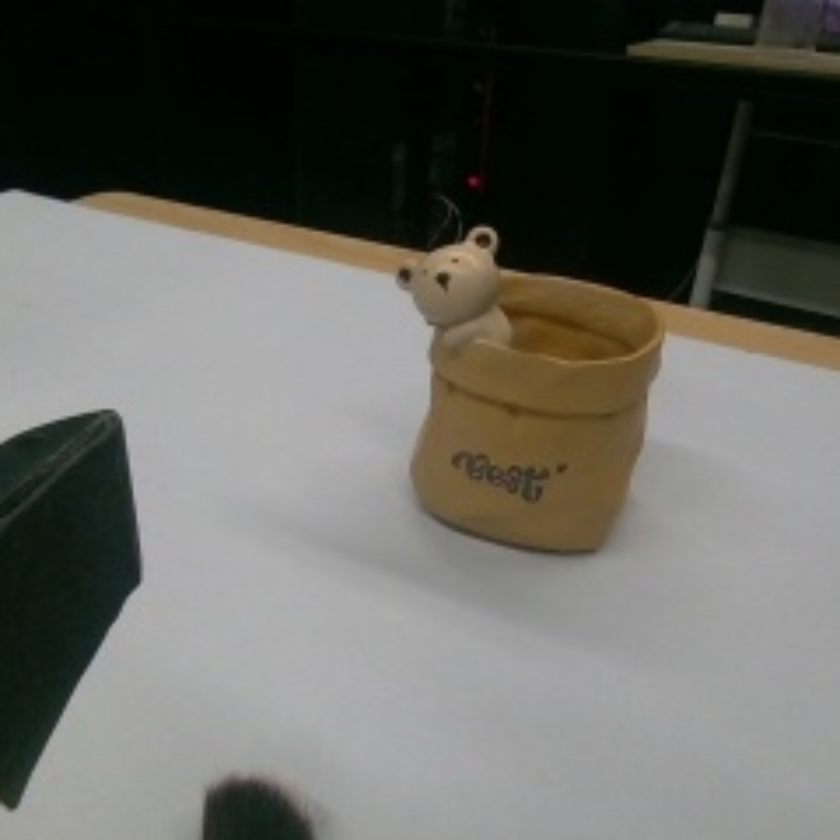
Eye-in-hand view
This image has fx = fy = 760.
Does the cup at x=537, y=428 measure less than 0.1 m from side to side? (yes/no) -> Yes
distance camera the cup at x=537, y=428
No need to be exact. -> 0.24 m
